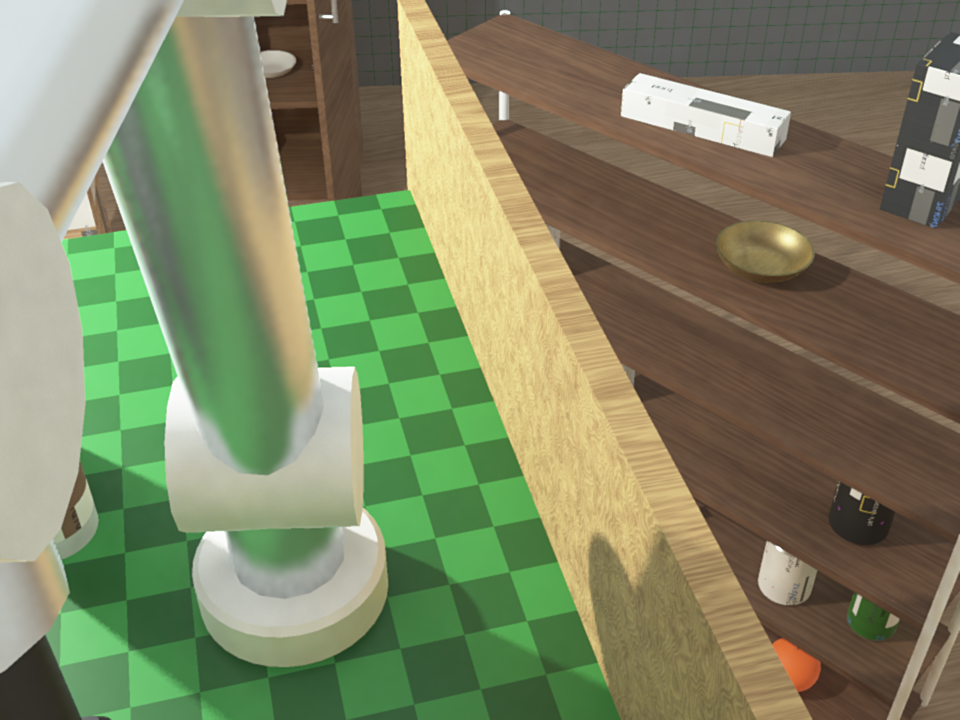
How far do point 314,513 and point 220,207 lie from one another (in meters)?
0.208

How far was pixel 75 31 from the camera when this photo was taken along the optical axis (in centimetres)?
29.0

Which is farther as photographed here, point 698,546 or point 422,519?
point 422,519

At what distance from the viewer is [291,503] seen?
22.84 inches

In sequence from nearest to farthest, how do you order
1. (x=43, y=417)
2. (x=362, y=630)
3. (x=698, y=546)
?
1. (x=43, y=417)
2. (x=698, y=546)
3. (x=362, y=630)

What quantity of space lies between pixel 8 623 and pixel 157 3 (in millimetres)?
167

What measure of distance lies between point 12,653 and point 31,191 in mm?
107

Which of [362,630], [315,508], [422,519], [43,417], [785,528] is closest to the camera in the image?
[43,417]

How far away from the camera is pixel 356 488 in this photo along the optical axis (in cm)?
60.0

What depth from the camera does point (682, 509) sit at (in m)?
0.510

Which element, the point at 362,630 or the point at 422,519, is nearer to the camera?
the point at 362,630

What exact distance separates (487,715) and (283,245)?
29.5 centimetres

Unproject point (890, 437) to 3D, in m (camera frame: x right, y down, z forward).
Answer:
(0.501, 0.095, 1.425)

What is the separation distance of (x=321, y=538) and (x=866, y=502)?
1.000 meters

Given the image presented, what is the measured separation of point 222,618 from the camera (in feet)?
2.086

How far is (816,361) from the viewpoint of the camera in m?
2.294

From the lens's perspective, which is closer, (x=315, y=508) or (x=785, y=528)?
(x=315, y=508)

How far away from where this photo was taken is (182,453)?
0.571 metres

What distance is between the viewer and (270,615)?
24.97 inches

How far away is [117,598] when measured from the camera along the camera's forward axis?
0.687m

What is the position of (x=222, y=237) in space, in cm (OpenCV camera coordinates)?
(-9.7, -4.6, 43.9)

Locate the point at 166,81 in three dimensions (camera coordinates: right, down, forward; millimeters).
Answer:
(-101, -90, 376)

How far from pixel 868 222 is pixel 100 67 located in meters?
1.039
